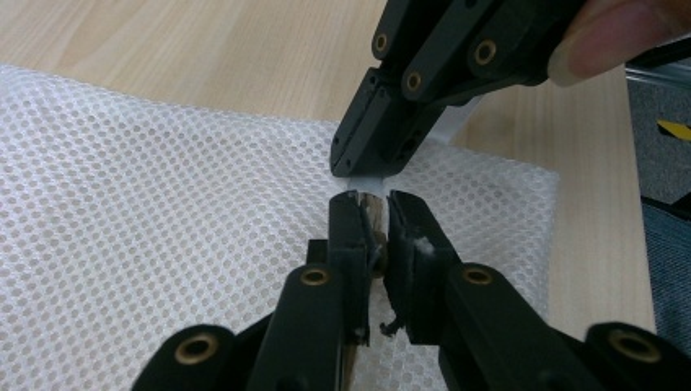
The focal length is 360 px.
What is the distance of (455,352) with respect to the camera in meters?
0.07

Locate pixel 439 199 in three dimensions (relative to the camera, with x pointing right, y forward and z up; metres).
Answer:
(0.035, 0.131, -0.001)

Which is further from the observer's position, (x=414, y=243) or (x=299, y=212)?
(x=299, y=212)

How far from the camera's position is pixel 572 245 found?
0.13 meters

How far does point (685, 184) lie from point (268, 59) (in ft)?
3.45

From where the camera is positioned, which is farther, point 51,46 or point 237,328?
point 51,46

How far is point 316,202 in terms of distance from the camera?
5.08 inches

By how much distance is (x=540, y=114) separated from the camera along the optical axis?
156 mm

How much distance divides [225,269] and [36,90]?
0.11 m

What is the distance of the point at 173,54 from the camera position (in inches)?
6.57

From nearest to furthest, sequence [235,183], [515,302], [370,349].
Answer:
[515,302]
[370,349]
[235,183]

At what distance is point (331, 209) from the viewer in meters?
0.08

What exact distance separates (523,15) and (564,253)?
96mm

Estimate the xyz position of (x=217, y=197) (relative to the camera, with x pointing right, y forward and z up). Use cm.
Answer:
(-4.8, 13.1, -0.1)

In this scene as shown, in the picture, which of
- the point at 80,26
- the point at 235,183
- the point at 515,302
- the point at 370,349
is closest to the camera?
the point at 515,302

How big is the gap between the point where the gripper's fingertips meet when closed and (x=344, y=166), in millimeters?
22

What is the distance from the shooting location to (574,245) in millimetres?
132

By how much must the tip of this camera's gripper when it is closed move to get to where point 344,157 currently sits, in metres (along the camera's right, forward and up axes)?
(-0.010, 0.009, 0.021)

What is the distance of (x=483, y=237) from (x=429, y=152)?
0.04 metres

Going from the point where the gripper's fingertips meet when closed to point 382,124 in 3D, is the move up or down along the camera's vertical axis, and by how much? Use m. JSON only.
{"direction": "up", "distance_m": 0.029}

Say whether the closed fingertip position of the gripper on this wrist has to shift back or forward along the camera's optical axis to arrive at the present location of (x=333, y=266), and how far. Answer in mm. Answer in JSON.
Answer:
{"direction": "back", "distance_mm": 45}

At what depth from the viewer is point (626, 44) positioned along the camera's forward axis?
66 millimetres

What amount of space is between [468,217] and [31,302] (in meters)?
0.15

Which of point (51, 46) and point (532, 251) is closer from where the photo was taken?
point (532, 251)

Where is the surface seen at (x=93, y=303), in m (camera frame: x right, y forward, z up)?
(-0.083, 0.115, -0.036)

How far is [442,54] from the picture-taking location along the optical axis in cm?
8.6

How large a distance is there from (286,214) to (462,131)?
0.08 m
